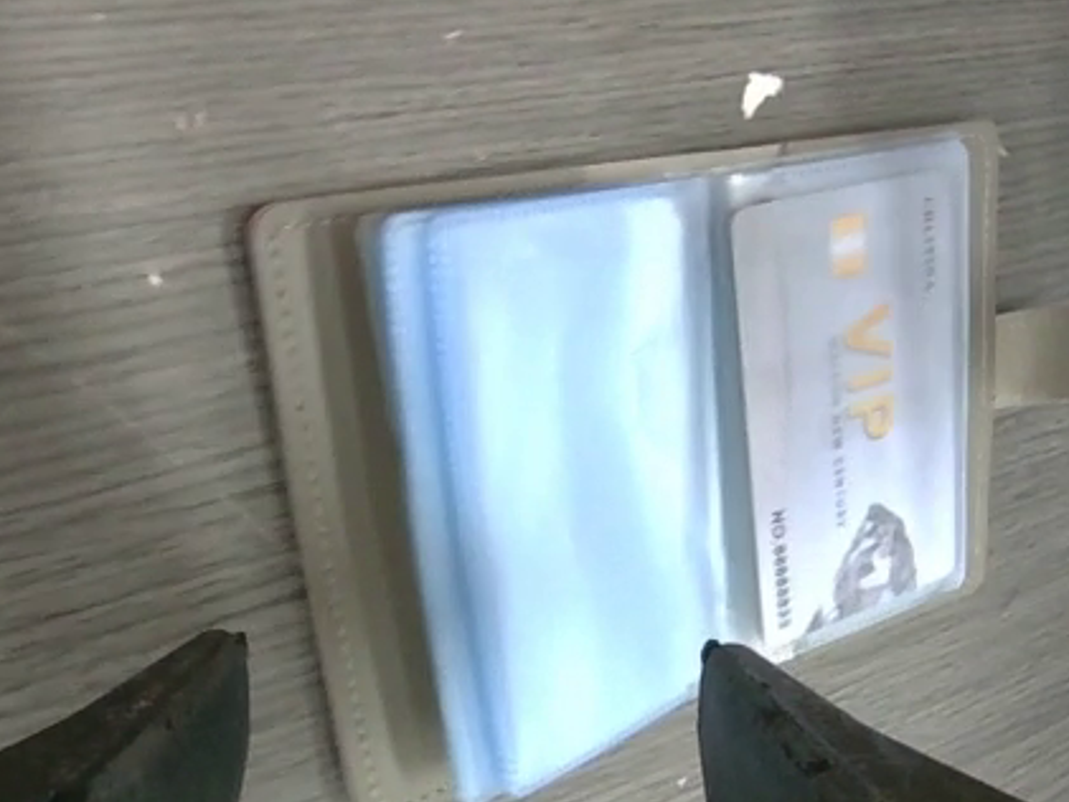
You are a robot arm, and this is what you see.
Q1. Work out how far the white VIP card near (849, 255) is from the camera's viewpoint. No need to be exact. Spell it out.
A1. Twenty-one centimetres

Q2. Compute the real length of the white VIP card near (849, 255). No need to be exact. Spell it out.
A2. Nine centimetres

